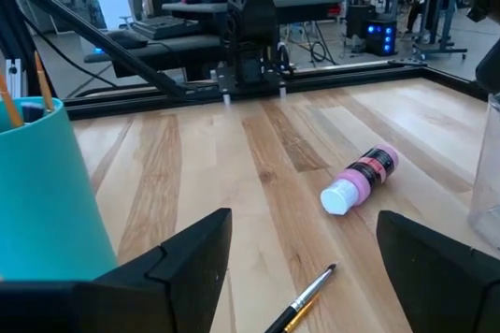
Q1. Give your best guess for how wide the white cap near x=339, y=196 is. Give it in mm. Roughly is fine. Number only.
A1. 33

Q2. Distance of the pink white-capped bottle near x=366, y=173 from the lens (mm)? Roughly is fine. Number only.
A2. 279

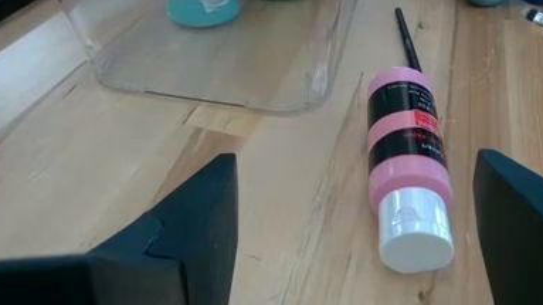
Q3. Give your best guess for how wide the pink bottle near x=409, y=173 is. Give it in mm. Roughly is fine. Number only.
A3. 31

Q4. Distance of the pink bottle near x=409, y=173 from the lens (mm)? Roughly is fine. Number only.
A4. 183

